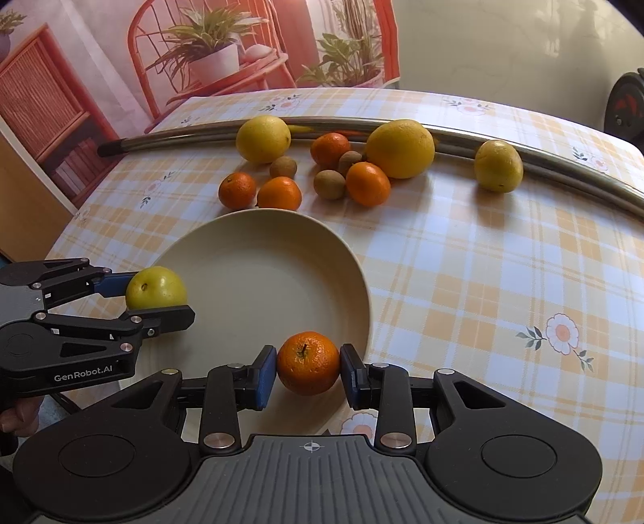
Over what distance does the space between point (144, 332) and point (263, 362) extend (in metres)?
0.104

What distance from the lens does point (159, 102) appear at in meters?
0.606

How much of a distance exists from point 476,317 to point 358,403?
131 millimetres

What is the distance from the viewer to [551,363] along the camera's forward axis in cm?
14.7

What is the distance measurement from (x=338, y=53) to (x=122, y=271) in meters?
0.951

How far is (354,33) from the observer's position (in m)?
0.754

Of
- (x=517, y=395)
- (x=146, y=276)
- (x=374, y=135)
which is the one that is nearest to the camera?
(x=517, y=395)

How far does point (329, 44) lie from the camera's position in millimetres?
752

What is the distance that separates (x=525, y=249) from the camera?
0.194 m

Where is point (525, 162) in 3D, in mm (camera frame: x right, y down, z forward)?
(210, -115, 218)

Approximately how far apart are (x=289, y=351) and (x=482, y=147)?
9.18 inches

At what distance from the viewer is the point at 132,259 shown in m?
0.298

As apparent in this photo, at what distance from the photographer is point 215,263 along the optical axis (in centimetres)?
25.3

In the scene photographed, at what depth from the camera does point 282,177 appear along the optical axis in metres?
0.254

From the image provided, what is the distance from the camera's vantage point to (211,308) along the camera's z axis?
0.232 metres

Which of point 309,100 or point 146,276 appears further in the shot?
point 309,100

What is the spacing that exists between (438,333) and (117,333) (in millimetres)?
198

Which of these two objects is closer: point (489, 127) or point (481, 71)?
point (489, 127)

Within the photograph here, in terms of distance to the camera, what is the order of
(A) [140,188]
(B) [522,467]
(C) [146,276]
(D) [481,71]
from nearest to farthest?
1. (B) [522,467]
2. (C) [146,276]
3. (A) [140,188]
4. (D) [481,71]

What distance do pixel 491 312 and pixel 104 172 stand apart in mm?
847

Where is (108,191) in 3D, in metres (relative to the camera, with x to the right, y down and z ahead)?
(-0.342, -0.155, 0.415)

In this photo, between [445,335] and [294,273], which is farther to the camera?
[294,273]

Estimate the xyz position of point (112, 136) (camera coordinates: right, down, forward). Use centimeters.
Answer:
(-49.5, -36.6, 57.3)
